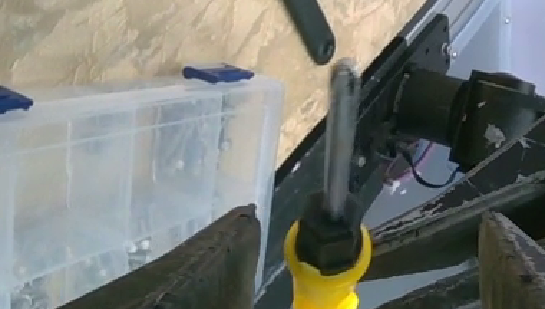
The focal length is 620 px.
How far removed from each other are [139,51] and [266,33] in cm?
9.6

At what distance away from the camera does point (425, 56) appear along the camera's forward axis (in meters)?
0.575

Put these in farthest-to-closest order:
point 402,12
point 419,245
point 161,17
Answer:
point 402,12 → point 161,17 → point 419,245

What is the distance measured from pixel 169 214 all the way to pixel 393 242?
0.166 metres

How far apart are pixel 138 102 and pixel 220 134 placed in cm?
5.6

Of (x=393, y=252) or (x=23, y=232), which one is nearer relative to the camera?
(x=393, y=252)

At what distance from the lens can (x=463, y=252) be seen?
6.88 inches

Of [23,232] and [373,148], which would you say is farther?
[373,148]

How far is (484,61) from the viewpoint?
2.390 ft

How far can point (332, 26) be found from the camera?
446mm

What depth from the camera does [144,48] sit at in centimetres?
32.2

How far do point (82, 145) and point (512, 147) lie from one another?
0.632 feet

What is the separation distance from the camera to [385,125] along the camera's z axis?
54.1cm

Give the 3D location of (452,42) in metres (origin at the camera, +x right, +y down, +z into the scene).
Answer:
(0.191, -0.119, 0.630)

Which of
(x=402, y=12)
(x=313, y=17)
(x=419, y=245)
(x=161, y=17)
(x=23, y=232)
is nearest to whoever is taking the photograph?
(x=419, y=245)

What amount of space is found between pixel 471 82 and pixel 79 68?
32.4cm

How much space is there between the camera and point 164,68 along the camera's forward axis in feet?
1.104

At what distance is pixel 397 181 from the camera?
2.004ft

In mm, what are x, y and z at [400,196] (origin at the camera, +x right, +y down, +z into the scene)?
(135, 44, 635)

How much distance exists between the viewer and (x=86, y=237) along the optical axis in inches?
11.51

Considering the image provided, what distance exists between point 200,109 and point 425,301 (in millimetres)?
168

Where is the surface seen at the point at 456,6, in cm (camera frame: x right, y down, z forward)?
(19.2, -15.5, 61.5)
